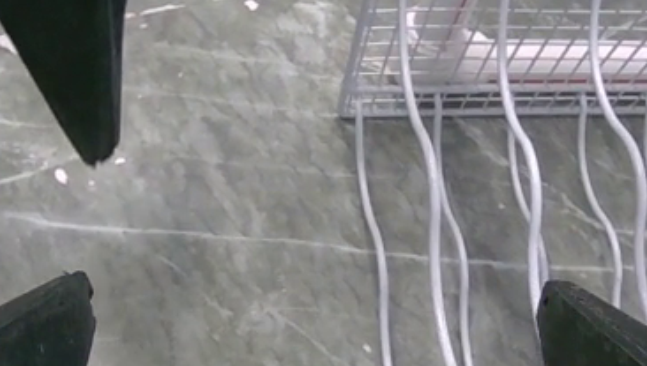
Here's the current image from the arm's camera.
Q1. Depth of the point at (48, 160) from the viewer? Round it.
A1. 38 centimeters

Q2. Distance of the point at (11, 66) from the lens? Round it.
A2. 40 centimeters

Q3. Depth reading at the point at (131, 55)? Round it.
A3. 41 centimeters

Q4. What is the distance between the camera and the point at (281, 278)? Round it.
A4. 37 centimeters

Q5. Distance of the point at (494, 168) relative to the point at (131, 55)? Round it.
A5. 20 centimeters

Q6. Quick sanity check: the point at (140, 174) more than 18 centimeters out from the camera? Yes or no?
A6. yes

